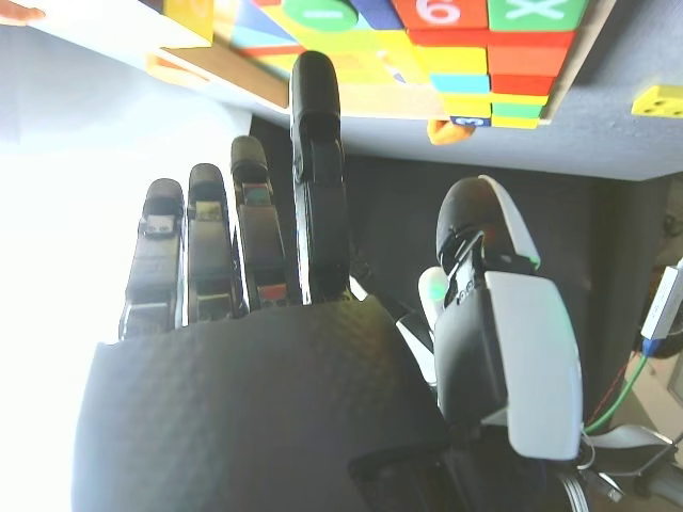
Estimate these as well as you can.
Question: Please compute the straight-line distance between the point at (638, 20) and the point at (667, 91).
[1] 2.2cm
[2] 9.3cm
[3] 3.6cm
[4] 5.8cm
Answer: 2

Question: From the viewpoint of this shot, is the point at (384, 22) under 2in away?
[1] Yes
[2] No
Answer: 2

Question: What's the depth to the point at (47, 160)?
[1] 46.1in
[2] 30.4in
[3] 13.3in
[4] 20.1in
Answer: 3

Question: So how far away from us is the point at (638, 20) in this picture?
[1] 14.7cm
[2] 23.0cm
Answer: 1

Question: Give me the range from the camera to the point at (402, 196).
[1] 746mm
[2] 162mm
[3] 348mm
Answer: 1

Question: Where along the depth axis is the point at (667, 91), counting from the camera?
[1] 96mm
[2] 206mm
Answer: 2

